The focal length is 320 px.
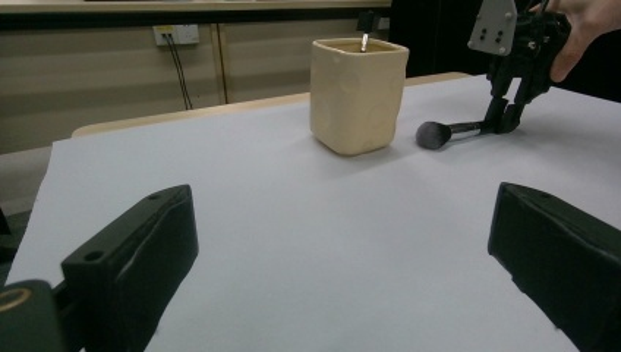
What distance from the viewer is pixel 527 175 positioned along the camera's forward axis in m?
0.33

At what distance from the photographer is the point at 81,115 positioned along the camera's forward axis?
1.24 meters

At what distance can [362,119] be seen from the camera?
32.2 centimetres

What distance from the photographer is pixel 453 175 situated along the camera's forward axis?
12.67 inches

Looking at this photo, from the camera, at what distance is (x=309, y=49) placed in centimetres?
165.4

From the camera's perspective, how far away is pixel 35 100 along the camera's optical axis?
115.1 cm

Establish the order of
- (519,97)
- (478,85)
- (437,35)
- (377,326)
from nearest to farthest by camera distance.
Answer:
(377,326)
(519,97)
(478,85)
(437,35)

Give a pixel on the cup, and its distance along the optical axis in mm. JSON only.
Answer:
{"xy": [358, 93], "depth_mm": 304}

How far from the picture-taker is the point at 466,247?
235 mm

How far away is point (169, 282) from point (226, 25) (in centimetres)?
152.8

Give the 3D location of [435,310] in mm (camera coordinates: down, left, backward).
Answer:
(80, -75, -190)

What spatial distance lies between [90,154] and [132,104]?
44.81 inches

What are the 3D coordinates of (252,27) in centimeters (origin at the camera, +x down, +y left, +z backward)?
(-68.5, 27.0, -145.8)

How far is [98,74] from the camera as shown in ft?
3.98

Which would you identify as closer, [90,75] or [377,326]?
[377,326]

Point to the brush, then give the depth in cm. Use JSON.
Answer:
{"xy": [438, 134], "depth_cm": 35.6}

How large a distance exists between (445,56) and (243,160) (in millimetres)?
1395

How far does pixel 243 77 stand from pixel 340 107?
1.35m

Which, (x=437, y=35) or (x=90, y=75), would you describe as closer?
(x=90, y=75)
